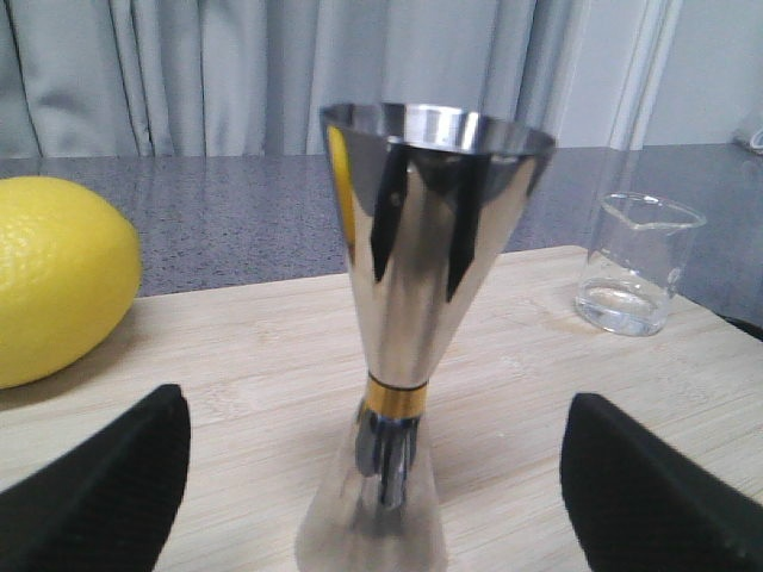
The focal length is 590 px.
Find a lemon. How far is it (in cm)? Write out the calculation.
Location: (69, 250)
Opposite edges: (70, 182), (70, 362)
Size in pixels = 362 - 182 = 180 px
Real size ~ 6.3 cm
Depth = focal length * real size / size in pixels = 590 * 6.3 / 180 = 20.6 cm
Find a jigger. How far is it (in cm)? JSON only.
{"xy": [435, 181], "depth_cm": 9.6}
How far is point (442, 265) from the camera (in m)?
0.107
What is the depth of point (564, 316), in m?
0.307
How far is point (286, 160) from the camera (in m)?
0.613
